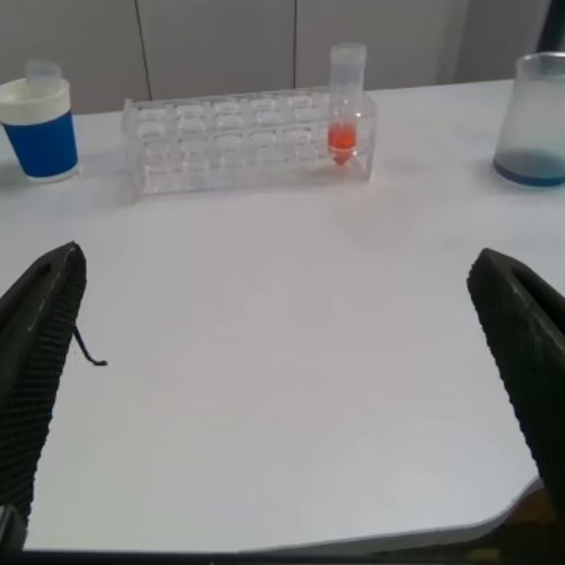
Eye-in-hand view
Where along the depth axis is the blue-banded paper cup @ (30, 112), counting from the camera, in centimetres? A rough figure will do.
Estimated at 49 centimetres.
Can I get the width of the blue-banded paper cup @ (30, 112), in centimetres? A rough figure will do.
Best guess: 6 centimetres.
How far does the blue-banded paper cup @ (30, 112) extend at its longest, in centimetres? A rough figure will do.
That's around 10 centimetres.
